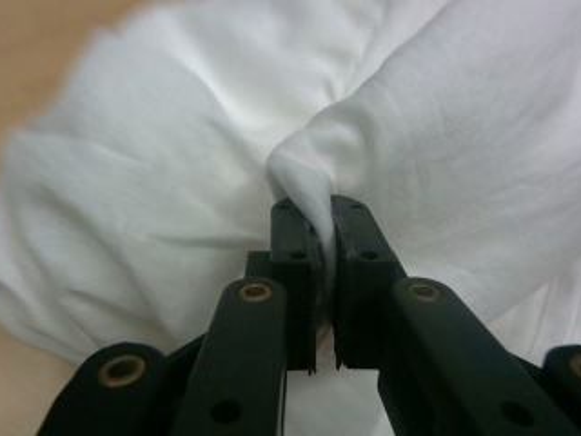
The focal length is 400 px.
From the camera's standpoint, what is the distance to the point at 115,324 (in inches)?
5.07

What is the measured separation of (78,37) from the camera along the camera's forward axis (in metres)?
0.25

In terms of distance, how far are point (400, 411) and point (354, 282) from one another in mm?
24

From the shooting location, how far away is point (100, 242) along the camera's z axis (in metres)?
0.14

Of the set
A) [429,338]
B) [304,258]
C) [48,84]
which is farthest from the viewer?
[48,84]

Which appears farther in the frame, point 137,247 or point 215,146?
point 215,146

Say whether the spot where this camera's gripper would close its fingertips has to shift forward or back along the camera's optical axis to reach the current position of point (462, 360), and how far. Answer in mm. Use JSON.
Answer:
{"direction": "back", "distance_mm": 57}

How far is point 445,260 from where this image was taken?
155 mm

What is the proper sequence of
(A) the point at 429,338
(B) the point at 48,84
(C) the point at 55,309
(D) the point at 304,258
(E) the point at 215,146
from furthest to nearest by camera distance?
(B) the point at 48,84 → (E) the point at 215,146 → (C) the point at 55,309 → (D) the point at 304,258 → (A) the point at 429,338

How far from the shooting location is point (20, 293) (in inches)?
5.07

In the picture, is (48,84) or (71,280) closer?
(71,280)

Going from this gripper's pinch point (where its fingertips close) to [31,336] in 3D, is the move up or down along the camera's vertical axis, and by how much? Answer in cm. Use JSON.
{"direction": "down", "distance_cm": 3.3}

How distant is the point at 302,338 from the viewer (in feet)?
0.27

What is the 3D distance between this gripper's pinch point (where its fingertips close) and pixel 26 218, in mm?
112

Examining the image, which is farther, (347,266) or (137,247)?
(137,247)

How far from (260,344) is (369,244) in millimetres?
36

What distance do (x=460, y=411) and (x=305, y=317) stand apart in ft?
0.12

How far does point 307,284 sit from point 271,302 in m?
0.01

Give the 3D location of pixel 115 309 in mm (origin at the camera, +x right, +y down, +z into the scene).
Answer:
(-59, 31, 131)

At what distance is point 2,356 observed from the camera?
5.45 inches

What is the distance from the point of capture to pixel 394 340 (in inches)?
2.90

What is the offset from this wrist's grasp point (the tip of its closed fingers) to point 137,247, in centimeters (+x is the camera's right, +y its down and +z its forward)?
(-6.0, 0.3, 2.3)

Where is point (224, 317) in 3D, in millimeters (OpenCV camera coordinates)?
(-11, 17, 67)

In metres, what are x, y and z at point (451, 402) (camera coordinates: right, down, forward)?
(0.021, 0.024, 0.052)

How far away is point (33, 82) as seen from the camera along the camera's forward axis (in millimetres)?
220

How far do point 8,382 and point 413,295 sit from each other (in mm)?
143

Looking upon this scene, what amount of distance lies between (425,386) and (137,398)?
1.63 inches
